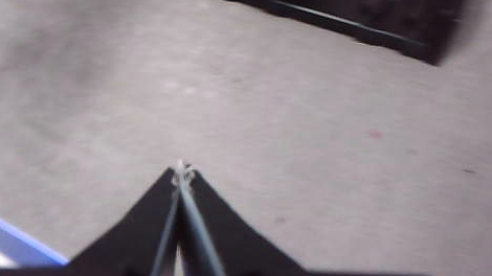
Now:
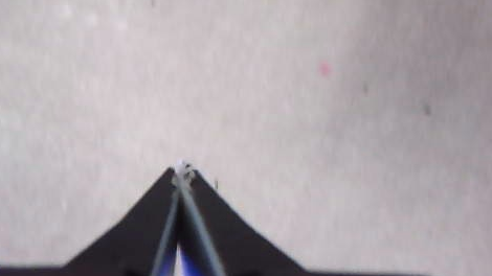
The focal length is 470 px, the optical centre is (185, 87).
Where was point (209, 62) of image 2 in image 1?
[279, 124]
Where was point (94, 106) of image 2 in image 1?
[185, 152]
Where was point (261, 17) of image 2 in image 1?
[321, 94]
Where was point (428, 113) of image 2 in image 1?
[472, 175]
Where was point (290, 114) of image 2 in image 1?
[347, 168]
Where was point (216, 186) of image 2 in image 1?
[281, 223]
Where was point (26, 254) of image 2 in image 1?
hidden
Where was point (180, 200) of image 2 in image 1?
on the gripper
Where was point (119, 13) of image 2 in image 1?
[210, 87]
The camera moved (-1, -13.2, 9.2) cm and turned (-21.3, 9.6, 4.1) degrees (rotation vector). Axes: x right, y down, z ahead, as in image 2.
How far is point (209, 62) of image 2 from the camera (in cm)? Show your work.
In image 1: (279, 124)
Lens distortion: small
Corrected for the turn = (279, 124) rotated by (21.3, -9.6, -4.1) degrees = (196, -58)
Shift in y = -58 - 62 = -120 px
Pixels from centre = -58 - 87 = -145 px
Depth = (focal length * move down - pixels from centre * move ahead) / shift = (470 * (-13.2) - (-145) * 9.2) / (-120) = (-6204 - (-1334)) / (-120) = -4870 / (-120) = 40.6 cm
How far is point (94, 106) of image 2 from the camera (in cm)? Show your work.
In image 1: (185, 152)
Lens distortion: small
Corrected for the turn = (185, 152) rotated by (21.3, -9.6, -4.1) degrees = (102, -23)
Shift in y = -23 - 106 = -129 px
Pixels from centre = -23 - 87 = -110 px
Depth = (focal length * move down - pixels from centre * move ahead) / shift = (470 * (-13.2) - (-110) * 9.2) / (-129) = (-6204 - (-1012)) / (-129) = -5192 / (-129) = 40.2 cm
